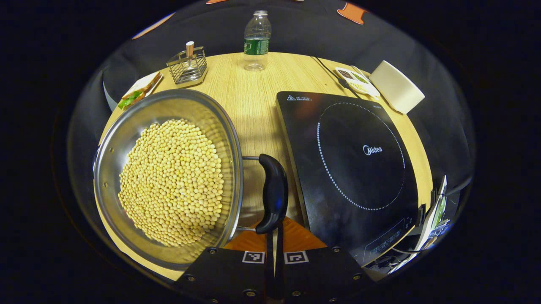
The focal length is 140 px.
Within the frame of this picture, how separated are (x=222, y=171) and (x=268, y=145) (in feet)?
0.251

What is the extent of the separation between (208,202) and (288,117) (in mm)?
159

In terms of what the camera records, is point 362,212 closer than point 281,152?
Yes

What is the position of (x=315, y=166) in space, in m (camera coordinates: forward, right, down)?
(0.136, 0.048, 0.015)

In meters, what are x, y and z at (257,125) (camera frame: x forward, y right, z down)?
(0.208, -0.019, -0.051)

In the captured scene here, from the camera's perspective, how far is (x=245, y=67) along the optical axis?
27.2cm

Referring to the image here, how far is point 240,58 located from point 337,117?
0.376 m

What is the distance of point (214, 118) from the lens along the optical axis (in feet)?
0.481

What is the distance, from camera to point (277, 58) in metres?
0.325

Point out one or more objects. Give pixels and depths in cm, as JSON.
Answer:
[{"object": "cooktop", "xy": [351, 160], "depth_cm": 14.2}, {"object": "black handle", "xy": [272, 192], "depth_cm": 10.7}, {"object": "table", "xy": [249, 97], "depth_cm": 23.8}, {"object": "pot", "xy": [169, 177], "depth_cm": 15.1}]

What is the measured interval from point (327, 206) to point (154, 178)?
0.760 ft

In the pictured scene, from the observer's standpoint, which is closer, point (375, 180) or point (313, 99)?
point (375, 180)

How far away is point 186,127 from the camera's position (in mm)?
184

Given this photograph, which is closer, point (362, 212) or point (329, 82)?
point (362, 212)

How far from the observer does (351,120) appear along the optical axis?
17.2 cm

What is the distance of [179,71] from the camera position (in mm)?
199

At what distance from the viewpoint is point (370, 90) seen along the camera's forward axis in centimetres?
27.4

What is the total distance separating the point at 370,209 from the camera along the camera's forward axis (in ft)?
0.375
